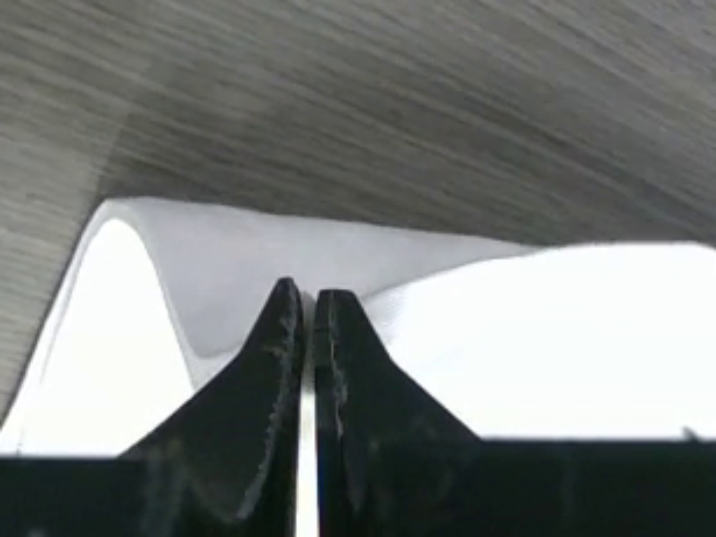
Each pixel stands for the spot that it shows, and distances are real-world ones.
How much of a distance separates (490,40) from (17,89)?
110mm

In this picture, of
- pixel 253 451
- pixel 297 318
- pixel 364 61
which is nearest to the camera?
pixel 253 451

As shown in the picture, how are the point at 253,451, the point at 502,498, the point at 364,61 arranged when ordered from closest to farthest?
the point at 502,498
the point at 253,451
the point at 364,61

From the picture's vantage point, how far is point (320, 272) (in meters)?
0.209

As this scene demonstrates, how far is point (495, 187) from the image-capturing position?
0.238 metres

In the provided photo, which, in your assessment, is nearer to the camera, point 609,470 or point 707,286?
point 609,470

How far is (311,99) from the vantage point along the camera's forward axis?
209mm

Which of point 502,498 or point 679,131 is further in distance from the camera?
point 679,131

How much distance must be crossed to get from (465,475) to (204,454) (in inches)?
1.98

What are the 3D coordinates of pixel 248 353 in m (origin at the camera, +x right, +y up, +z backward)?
(-0.013, -0.010, -0.109)

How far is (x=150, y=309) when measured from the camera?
20.6cm

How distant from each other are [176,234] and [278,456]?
0.128 meters

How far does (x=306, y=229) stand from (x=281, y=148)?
21 mm

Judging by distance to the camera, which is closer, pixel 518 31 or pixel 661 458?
pixel 661 458

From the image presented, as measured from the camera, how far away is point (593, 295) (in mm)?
241

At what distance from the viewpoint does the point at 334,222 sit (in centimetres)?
22.4

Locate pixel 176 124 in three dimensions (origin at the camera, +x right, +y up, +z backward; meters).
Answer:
(-0.040, 0.032, -0.200)

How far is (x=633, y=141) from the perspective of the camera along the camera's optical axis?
0.248m

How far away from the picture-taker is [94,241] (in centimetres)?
20.2

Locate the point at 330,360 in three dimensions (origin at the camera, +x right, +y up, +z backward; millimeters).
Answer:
(-3, -11, -109)

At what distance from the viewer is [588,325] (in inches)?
9.55

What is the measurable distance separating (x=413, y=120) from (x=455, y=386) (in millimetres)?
67

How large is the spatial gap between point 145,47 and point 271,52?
0.092 feet
